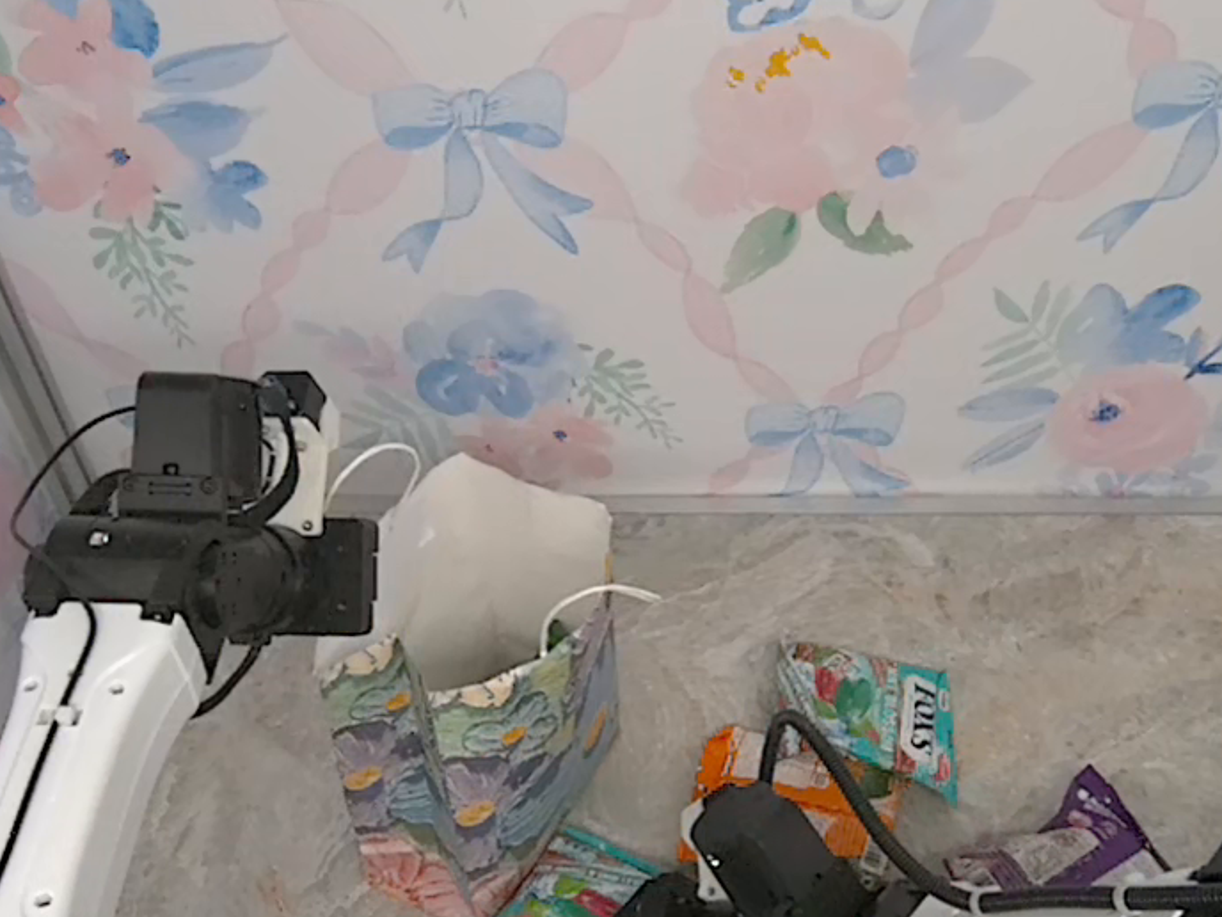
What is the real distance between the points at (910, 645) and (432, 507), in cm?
45.1
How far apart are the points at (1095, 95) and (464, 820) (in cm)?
69.0
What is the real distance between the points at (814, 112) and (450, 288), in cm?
32.3
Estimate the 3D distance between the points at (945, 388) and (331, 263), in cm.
53.6
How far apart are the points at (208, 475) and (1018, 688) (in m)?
0.719
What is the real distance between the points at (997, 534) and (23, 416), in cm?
86.7
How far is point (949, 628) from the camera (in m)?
1.149
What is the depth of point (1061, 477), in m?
1.261
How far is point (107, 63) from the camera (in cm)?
94.4
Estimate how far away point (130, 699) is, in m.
0.524
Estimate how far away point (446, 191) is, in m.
1.028
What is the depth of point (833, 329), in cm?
112.7
